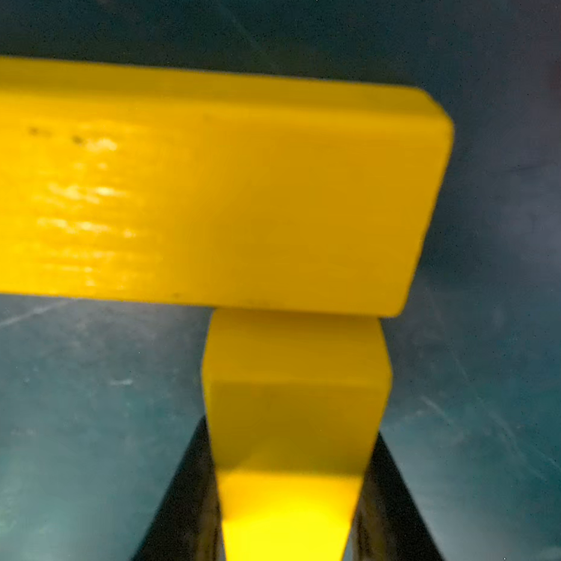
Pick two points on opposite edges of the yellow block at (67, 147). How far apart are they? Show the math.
Actual span: about 3.1 cm
Endpoints: (56, 294), (74, 63)
Span in the image = sqrt((74 - 56)^2 + (294 - 63)^2) = 232 px
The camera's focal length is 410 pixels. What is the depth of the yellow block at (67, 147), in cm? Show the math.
Distance from the camera = focal length * actual span / span in the image = 410 * 3.1 / 232 = 5.5 cm
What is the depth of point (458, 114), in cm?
6.1
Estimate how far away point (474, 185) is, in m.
0.066
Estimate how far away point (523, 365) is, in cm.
8.7
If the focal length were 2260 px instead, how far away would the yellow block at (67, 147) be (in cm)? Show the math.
Distance from the camera = focal length * actual span / span in the image = 2260 * 3.1 / 232 = 30.2 cm
